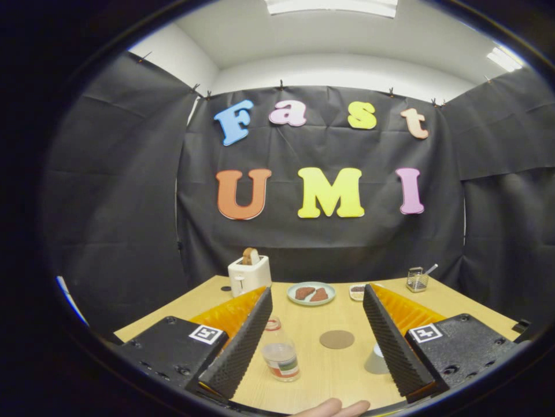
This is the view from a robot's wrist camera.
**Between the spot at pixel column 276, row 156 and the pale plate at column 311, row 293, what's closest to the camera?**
the pale plate at column 311, row 293

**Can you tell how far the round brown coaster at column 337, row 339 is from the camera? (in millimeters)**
353 millimeters

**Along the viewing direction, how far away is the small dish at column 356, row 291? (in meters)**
0.645 meters

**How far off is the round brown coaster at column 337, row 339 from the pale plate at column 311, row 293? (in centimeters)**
31.9 centimeters

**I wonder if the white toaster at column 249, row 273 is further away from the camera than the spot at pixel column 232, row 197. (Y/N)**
N

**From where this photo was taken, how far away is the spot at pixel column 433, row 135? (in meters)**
0.867 meters

